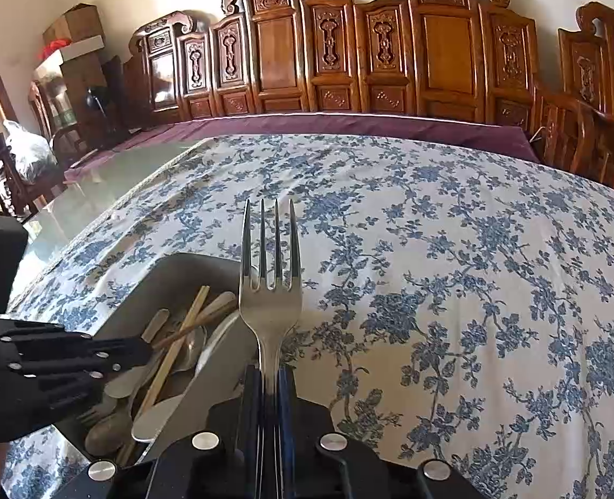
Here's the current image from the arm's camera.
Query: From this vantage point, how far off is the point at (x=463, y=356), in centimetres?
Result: 25.0 cm
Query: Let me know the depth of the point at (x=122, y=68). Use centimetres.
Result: 161.9 cm
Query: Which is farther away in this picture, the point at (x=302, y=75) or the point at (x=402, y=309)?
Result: the point at (x=302, y=75)
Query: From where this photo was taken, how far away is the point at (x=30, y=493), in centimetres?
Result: 15.7 cm
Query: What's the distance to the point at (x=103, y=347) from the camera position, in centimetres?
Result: 18.9 cm
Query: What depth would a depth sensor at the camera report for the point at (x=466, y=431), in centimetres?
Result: 19.8 cm
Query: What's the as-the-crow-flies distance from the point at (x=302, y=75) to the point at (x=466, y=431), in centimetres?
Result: 138.8 cm
